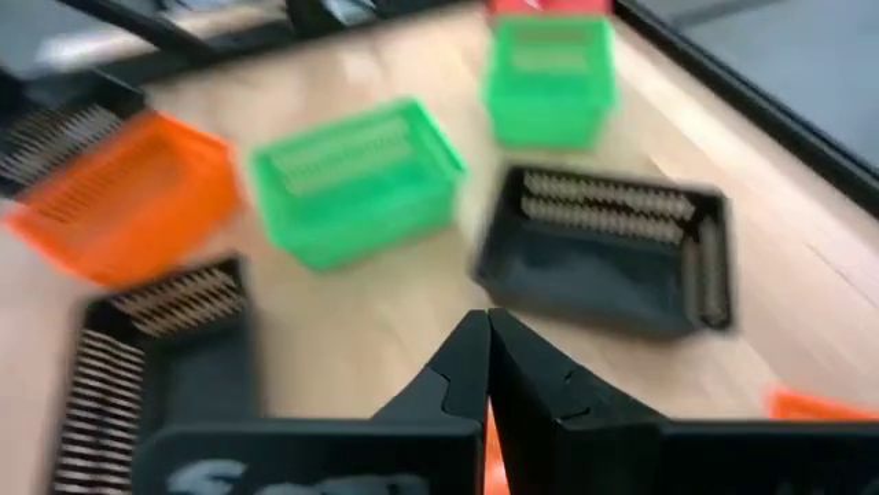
Which of the green basket @ (355, 179) and the orange basket @ (124, 212) is closer to the fingertips? the green basket
Should the TCP slide left or right to align with the black basket @ (606, 253)? right
How far away along the pointing direction is the black basket @ (606, 253) from the gripper fingertips? 218 millimetres
